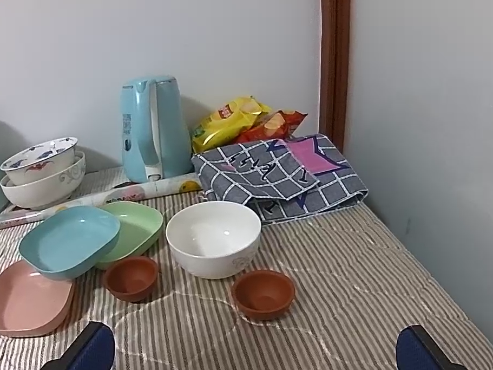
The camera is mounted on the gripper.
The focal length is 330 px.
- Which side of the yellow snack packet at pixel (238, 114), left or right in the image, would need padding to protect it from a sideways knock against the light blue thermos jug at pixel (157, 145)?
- Left.
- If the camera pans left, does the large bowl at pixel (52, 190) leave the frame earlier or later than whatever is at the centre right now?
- Later.
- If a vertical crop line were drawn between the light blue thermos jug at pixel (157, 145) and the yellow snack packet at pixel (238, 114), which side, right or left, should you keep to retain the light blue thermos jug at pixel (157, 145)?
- Left.
